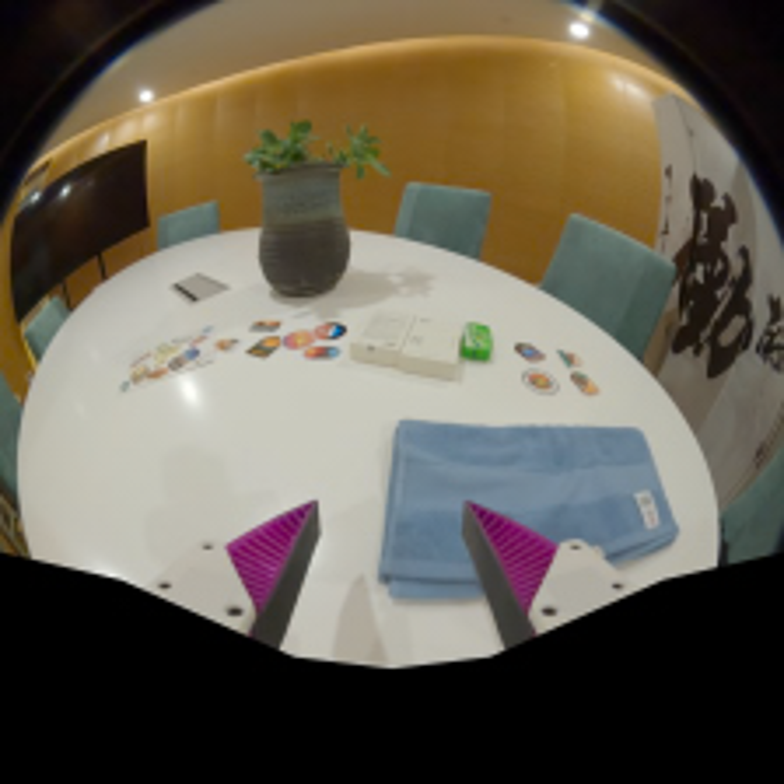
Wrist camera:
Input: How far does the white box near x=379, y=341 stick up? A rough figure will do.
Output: It stands 3cm high.
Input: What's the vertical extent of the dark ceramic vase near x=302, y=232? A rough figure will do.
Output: I'd say 27cm.
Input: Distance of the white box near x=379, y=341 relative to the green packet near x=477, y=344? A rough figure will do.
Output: That's roughly 15cm.
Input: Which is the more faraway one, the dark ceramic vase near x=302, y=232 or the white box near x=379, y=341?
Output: The dark ceramic vase is more distant.
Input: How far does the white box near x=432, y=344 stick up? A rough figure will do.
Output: It stands 3cm high.
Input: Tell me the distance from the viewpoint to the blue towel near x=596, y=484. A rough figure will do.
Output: Somewhere near 26cm.
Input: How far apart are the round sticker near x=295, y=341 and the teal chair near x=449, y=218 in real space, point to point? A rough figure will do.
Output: That's roughly 115cm.
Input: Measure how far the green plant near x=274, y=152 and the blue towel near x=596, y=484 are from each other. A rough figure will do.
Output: They're about 70cm apart.
